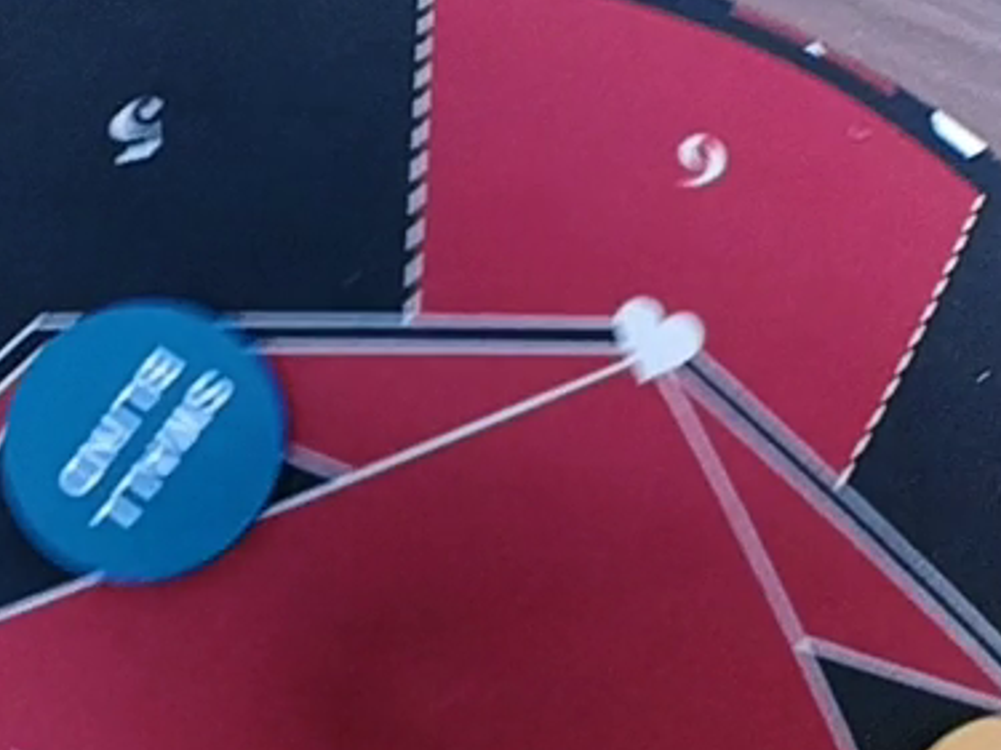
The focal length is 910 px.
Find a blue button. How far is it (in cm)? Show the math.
Pixel: (148, 425)
Edges: (62, 564), (221, 326)
Size in the image = √((221 - 62)² + (564 - 326)²) = 286 px
True size ≈ 4.9 cm
Depth = focal length · true size / size in the image = 910 · 4.9 / 286 = 15.6 cm
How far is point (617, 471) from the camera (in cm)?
15.5
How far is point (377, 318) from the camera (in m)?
0.16
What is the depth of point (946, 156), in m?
0.19
